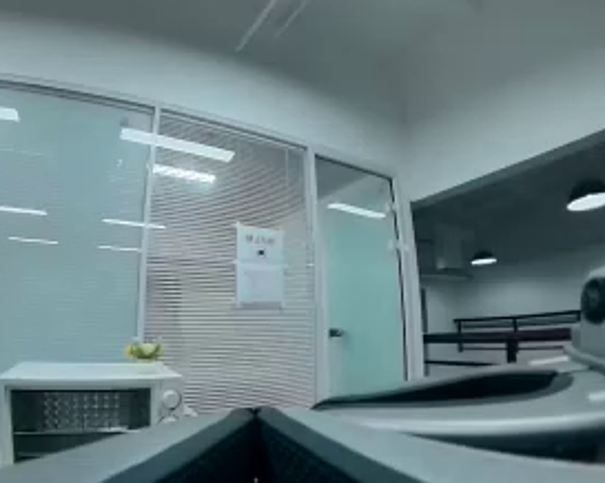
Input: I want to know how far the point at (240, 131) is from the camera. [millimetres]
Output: 2068
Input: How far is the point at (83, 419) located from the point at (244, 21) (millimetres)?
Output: 2733
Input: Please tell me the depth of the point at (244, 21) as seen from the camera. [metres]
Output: 2.292
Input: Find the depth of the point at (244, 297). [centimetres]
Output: 187.3
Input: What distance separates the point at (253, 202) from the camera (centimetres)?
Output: 202.6
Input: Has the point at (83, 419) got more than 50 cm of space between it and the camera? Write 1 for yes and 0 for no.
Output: 1
